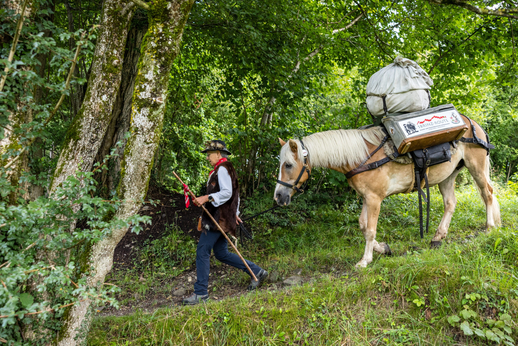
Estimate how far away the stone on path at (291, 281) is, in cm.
416.8
